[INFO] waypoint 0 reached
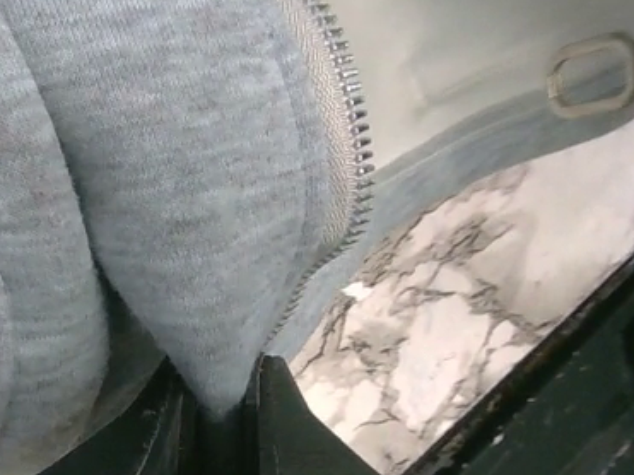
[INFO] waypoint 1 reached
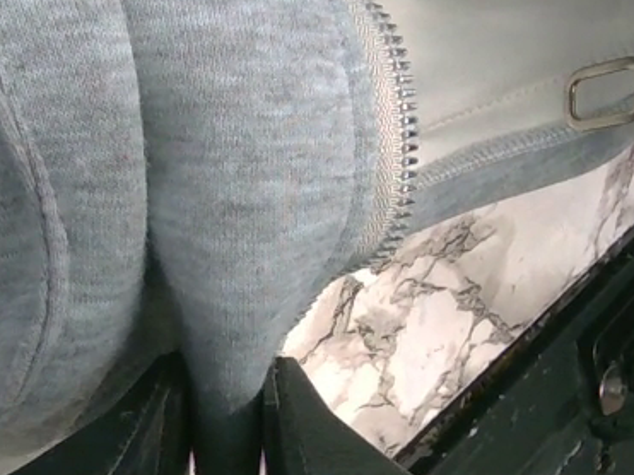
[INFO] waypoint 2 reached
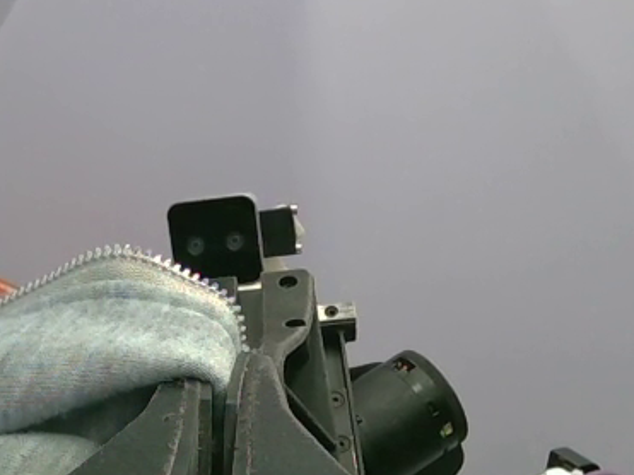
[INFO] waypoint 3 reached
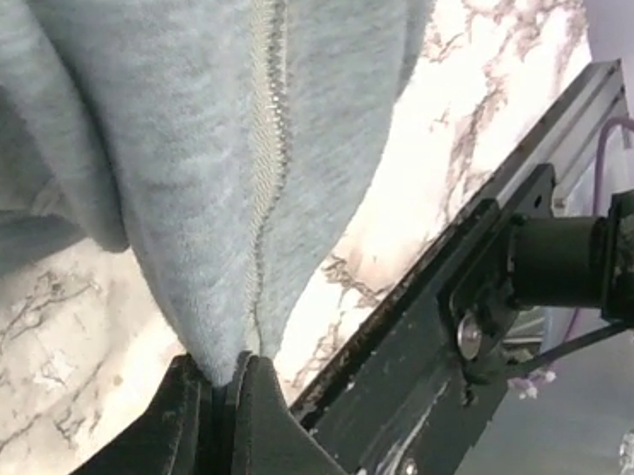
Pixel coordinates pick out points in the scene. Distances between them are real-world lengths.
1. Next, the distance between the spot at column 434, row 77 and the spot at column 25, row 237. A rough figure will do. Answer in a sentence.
The segment joining the spot at column 434, row 77 and the spot at column 25, row 237 has a length of 29 cm.
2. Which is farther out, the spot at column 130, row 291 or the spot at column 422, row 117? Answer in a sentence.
Looking at the spot at column 130, row 291 and the spot at column 422, row 117, the one further back is the spot at column 422, row 117.
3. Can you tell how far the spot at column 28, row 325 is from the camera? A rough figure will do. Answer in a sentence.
The depth of the spot at column 28, row 325 is 21 cm.
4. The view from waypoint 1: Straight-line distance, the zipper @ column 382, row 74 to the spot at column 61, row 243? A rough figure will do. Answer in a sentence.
The distance separating the zipper @ column 382, row 74 and the spot at column 61, row 243 is roughly 6 cm.
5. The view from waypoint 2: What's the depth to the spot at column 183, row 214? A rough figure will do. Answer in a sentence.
In camera coordinates, the spot at column 183, row 214 has a depth of 30 cm.
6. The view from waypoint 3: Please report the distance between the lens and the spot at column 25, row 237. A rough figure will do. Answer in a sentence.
By my estimate, the spot at column 25, row 237 is 20 cm from the camera.
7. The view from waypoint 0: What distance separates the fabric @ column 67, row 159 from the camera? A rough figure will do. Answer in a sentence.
From where the picture was taken, the fabric @ column 67, row 159 is about 9 cm away.
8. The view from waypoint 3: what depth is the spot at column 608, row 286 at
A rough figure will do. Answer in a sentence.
The distance from the camera to the spot at column 608, row 286 is 42 cm.
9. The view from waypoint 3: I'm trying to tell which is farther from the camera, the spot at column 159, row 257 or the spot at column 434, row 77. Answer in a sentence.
Of the spot at column 159, row 257 and the spot at column 434, row 77, the camera is farther from the spot at column 434, row 77.
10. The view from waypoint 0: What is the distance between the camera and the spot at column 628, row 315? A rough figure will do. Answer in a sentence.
Measured from the camera, the spot at column 628, row 315 is 34 cm away.
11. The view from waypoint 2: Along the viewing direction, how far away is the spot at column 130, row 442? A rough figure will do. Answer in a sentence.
The z-distance from the camera to the spot at column 130, row 442 is 9 cm.
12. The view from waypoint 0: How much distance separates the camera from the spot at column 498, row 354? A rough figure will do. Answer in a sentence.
The spot at column 498, row 354 is at a depth of 29 cm.
